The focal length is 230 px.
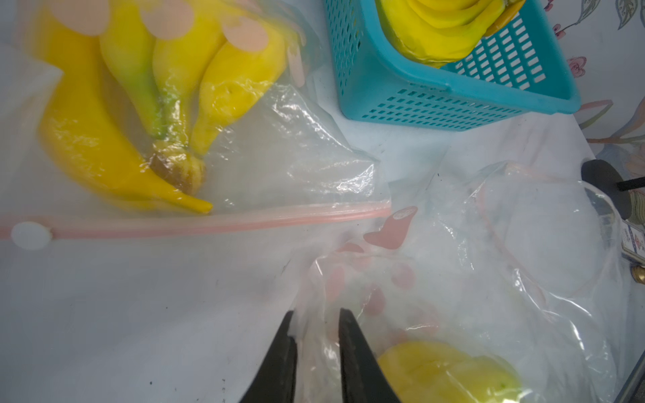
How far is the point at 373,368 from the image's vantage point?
6.5 centimetres

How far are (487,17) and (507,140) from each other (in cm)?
20.2

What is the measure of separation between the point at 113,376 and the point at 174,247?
0.075 meters

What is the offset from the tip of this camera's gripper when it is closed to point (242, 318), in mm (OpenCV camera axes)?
(-57, 33, 71)

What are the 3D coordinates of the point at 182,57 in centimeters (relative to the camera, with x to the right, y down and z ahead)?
(-7.1, -6.7, 11.7)

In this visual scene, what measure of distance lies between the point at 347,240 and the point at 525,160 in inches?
13.88

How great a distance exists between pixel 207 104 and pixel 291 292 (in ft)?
0.453

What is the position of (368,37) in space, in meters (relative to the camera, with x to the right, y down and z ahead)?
(0.031, -0.093, 0.142)

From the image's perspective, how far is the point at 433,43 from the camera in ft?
0.727

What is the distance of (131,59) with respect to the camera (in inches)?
4.61

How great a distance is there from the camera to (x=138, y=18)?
0.113 m

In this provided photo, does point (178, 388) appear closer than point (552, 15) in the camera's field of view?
Yes

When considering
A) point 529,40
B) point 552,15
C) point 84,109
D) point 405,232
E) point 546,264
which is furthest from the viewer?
point 552,15

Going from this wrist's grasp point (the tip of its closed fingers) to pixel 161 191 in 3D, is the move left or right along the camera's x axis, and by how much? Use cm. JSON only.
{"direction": "left", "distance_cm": 9.2}

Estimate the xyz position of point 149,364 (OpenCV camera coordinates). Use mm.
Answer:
(-106, 99, 142)

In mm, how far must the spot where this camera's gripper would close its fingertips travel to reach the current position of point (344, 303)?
104

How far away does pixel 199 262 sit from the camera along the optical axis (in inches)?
6.48

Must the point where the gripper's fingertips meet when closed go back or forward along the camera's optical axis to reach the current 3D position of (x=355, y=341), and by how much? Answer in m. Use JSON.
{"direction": "back", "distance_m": 0.021}

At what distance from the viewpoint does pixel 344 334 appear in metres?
0.081

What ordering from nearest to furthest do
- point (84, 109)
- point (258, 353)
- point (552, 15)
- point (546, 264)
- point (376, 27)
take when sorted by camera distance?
1. point (84, 109)
2. point (376, 27)
3. point (258, 353)
4. point (546, 264)
5. point (552, 15)

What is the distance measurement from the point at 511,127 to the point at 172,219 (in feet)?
1.583

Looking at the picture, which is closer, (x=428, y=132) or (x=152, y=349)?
(x=152, y=349)

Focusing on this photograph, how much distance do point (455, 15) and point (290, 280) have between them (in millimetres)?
300

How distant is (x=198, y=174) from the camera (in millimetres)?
150

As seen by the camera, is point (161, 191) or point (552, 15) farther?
point (552, 15)

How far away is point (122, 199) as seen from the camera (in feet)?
0.422

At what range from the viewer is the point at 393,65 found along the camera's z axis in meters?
0.142
